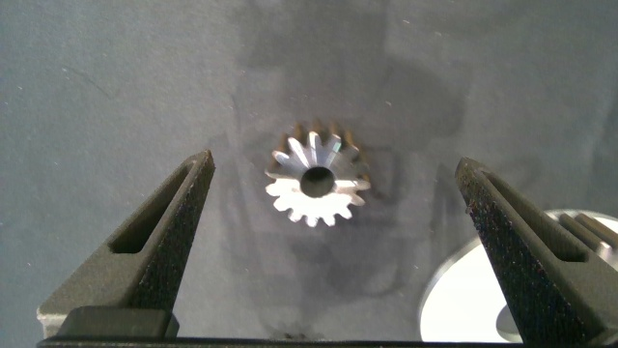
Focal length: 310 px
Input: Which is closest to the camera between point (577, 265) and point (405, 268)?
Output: point (577, 265)
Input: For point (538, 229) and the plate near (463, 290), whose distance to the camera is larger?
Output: the plate near (463, 290)
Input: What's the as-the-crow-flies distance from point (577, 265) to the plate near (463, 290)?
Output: about 0.116 m
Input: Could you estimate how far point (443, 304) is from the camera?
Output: about 0.184 m
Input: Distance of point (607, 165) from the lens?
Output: about 0.153 m
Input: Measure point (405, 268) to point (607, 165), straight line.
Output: about 0.112 m
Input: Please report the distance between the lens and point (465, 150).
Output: about 0.150 m
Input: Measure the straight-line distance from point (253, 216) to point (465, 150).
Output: about 0.111 m
